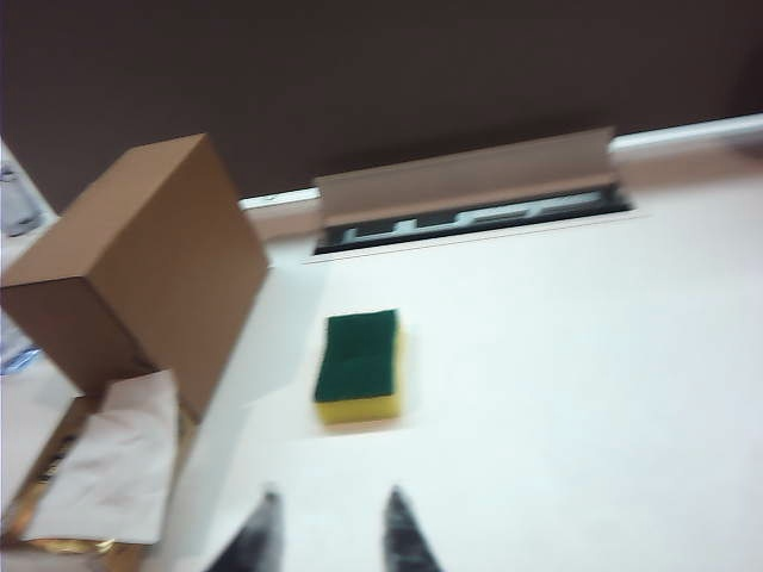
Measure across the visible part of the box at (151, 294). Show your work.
True size: about 23.3 cm
Opposite edges: (70, 377), (238, 208)
Size in the image = sqrt((238 - 70)^2 + (377 - 208)^2) = 238 px
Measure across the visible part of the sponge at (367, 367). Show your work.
True size: about 6.9 cm
Opposite edges: (321, 367), (398, 367)
Size in the image = 398 - 321 = 77 px
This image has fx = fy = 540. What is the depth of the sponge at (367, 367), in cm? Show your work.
Depth = focal length * true size / size in the image = 540 * 6.9 / 77 = 48.4 cm
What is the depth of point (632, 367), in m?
0.43
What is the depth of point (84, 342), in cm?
42.5
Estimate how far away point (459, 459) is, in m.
0.40
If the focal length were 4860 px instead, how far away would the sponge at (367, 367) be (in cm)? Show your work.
Depth = focal length * true size / size in the image = 4860 * 6.9 / 77 = 435.5 cm
